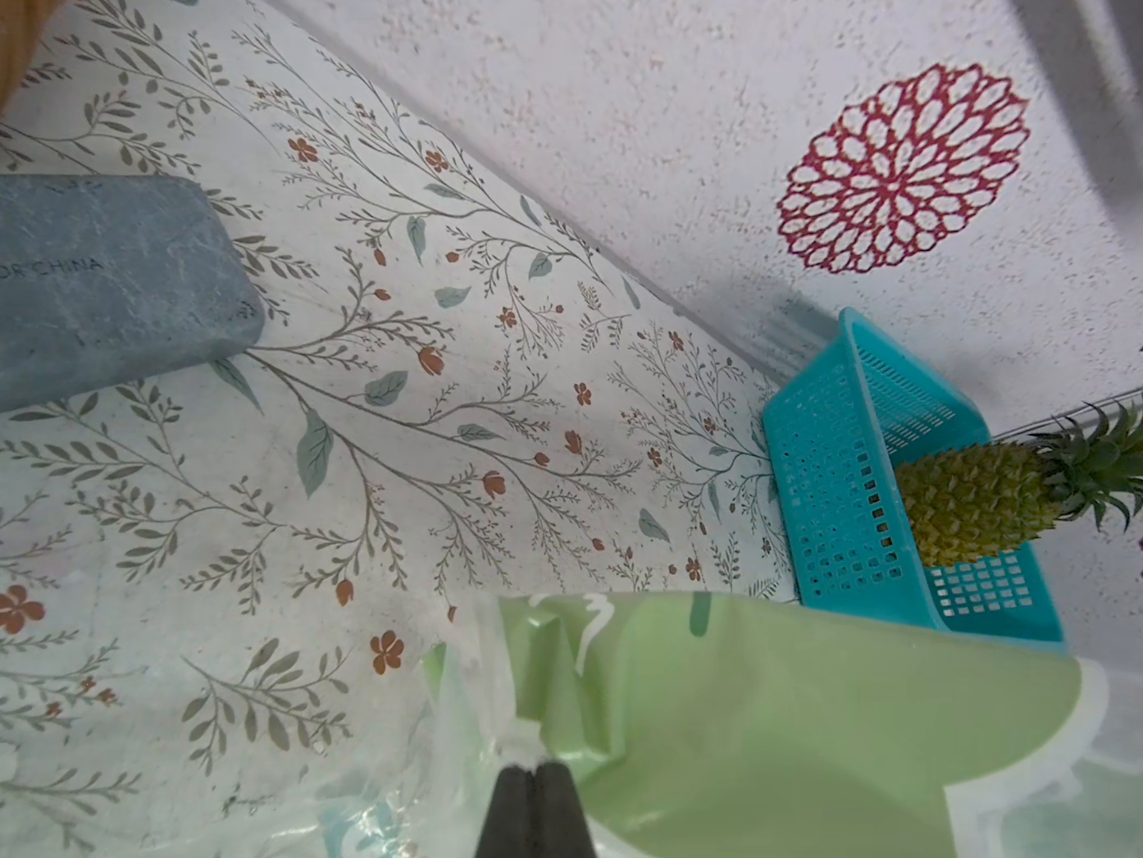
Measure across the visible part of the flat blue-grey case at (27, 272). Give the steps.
True span ≈ 7.6 cm
Edges: (25, 174), (32, 404)
Span in the image = √((32 - 25)² + (404 - 174)²) = 230 px
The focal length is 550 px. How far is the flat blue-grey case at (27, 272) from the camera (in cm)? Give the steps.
Distance = focal length · true span / span in the image = 550 · 7.6 / 230 = 18.2 cm
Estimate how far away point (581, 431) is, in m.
0.368
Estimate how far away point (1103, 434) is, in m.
0.498
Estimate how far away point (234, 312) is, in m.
0.223
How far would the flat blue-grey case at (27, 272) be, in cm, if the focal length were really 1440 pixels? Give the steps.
Distance = focal length · true span / span in the image = 1440 · 7.6 / 230 = 47.6 cm
